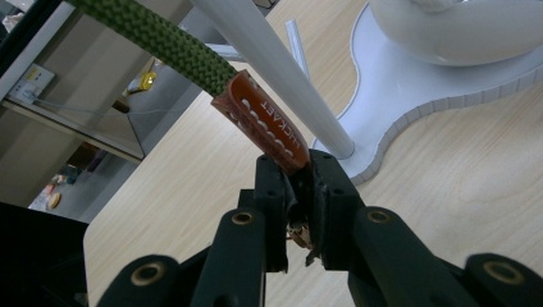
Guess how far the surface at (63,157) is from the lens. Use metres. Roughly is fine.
1.47
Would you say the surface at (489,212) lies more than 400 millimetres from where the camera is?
no
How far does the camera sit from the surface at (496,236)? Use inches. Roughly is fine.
7
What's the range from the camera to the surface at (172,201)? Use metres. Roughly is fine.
0.34
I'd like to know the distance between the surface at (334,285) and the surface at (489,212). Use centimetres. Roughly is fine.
11
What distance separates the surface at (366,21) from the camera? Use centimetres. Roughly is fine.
27
